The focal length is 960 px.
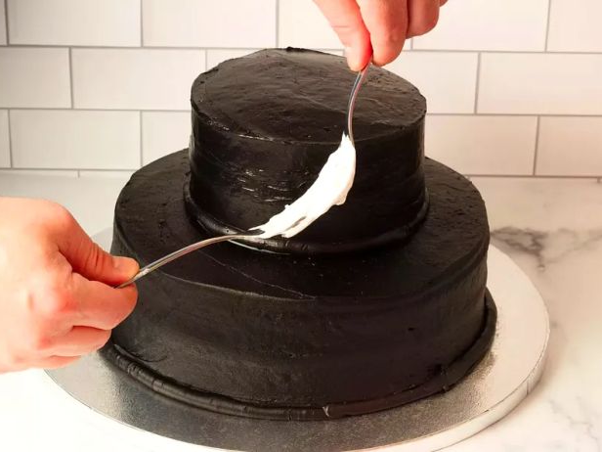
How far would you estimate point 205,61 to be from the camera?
4.91 ft

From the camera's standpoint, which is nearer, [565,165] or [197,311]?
[197,311]

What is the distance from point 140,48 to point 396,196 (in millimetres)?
628

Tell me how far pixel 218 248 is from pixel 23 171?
26.7 inches

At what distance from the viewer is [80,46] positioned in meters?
1.48

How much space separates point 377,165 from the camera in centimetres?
99

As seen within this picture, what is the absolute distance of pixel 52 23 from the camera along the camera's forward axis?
1466 mm

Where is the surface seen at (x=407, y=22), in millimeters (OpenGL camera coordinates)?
(101, 194, -920)

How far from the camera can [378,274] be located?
991 mm

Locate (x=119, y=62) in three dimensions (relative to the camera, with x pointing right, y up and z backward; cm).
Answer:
(-28, 25, -149)

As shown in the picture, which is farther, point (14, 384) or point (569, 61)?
point (569, 61)

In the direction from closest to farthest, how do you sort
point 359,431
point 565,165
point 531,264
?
point 359,431
point 531,264
point 565,165

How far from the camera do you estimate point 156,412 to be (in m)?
1.00

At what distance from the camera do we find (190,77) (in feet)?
4.94

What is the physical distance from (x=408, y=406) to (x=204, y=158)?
341 millimetres

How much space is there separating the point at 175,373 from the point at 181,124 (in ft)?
1.99

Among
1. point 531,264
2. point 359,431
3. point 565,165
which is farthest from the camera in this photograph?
point 565,165

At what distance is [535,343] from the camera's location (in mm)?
1127

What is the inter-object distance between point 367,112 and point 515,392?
34cm

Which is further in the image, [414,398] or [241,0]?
[241,0]

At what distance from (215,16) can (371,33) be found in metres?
0.63

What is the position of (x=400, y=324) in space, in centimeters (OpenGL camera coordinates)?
(10, -10, -99)

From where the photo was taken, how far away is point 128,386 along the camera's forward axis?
1037mm
